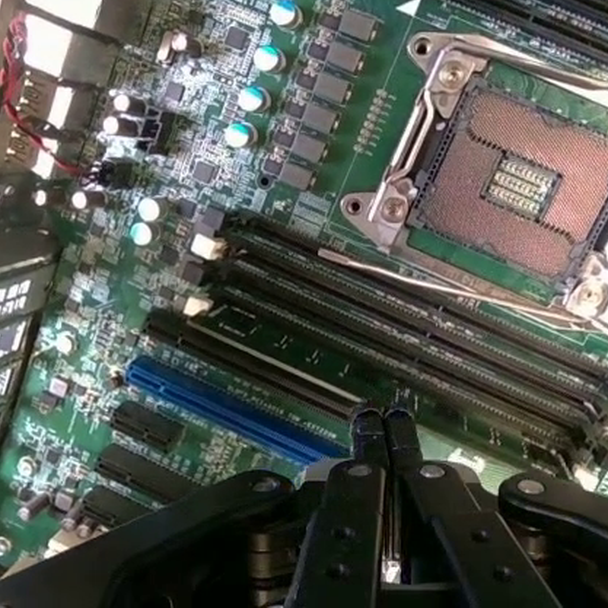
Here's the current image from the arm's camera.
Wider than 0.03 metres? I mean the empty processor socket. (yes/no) yes
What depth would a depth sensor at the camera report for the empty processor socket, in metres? 0.186 metres
